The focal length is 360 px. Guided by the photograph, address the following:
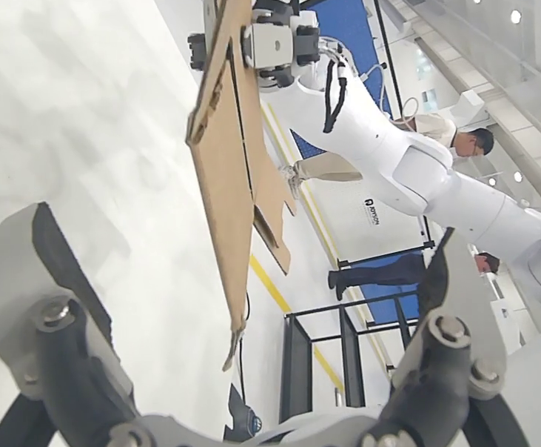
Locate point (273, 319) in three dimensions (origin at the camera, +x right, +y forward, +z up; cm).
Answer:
(1.7, 218.7, -58.3)

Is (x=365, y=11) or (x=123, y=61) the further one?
(x=365, y=11)

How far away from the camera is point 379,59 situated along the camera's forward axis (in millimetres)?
2907

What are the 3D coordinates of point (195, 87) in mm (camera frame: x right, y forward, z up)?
(-132, 611, 237)

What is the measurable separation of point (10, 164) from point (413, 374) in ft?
0.996

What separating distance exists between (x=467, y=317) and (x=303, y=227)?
332.1 centimetres

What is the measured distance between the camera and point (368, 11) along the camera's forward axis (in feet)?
8.696

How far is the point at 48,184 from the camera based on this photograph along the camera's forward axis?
11.30 inches

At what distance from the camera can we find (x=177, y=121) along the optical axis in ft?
1.726

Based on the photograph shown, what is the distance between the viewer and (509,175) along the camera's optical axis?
531.3cm

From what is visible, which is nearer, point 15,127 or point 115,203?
point 15,127

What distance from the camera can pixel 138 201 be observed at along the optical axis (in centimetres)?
39.8

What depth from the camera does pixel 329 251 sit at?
3.970 meters

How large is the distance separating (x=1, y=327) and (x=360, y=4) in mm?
3078

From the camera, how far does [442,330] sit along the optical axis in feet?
0.273

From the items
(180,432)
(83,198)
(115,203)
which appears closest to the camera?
(180,432)

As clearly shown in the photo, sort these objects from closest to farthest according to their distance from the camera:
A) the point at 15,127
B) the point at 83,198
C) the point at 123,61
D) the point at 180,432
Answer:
the point at 180,432 < the point at 15,127 < the point at 83,198 < the point at 123,61

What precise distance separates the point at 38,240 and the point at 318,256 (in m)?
3.573

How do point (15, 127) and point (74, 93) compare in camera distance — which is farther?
point (74, 93)

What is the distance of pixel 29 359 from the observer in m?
0.071

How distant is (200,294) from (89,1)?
0.381 meters

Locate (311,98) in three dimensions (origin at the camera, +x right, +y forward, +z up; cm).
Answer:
(4.0, 34.8, 12.3)

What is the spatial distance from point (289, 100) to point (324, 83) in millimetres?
37
